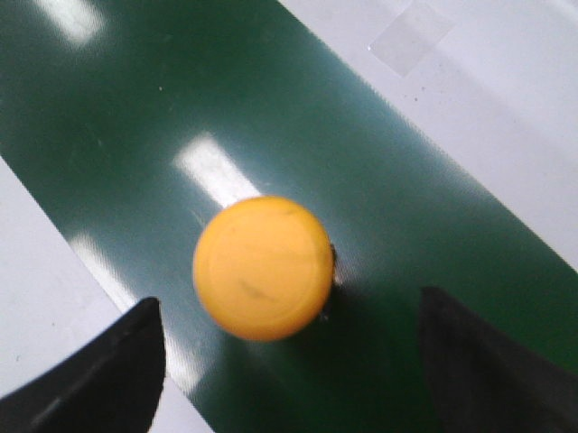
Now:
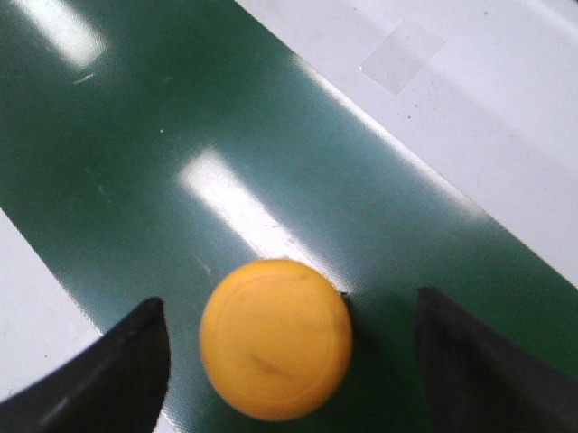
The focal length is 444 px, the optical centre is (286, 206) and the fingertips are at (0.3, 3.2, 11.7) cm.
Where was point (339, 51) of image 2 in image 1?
[348, 30]
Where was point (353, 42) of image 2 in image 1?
[363, 22]
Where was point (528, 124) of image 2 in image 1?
[532, 111]
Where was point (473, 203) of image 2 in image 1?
[474, 181]
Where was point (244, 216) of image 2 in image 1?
[239, 174]
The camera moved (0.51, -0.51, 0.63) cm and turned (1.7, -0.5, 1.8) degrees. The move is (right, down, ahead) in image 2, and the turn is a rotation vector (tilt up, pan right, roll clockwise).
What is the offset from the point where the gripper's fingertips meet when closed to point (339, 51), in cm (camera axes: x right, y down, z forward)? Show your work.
Same point in image 1: (348, 30)
Lens distortion: small
Corrected for the turn = (348, 30) rotated by (-1.7, 0.5, -1.8) degrees = (346, 43)
Parallax in y = 43 - 51 = -8 px, too small to triangulate
Estimated depth ≈ 28.6 cm
Right of the camera = (x - centre x) × depth / focal length = (339 - 286) × 28.6 / 444 = 3.4 cm
Down from the camera = (y - centre y) × depth / focal length = (51 - 206) × 28.6 / 444 = -10.0 cm
From the fingertips = (right, down, depth) - fingertips = (3.4, -10.0, 28.6) - (0.3, 3.2, 11.7) = (3.1, -13.2, 16.9) cm
Would the fingertips close on that exact spot? no
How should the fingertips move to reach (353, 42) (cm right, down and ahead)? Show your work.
Same point in image 1: (363, 22)
Lens distortion: small
Corrected for the turn = (363, 22) rotated by (-1.7, 0.5, -1.8) degrees = (361, 35)
Parallax in x = 361 - 353 = 8 px, too small to triangulate
Estimated depth ≈ 28.6 cm
Right of the camera = (x - centre x) × depth / focal length = (353 - 286) × 28.6 / 444 = 4.3 cm
Down from the camera = (y - centre y) × depth / focal length = (42 - 206) × 28.6 / 444 = -10.6 cm
From the fingertips = (right, down, depth) - fingertips = (4.3, -10.6, 28.6) - (0.3, 3.2, 11.7) = (4.0, -13.8, 16.9) cm
Would the fingertips close on that exact spot? no
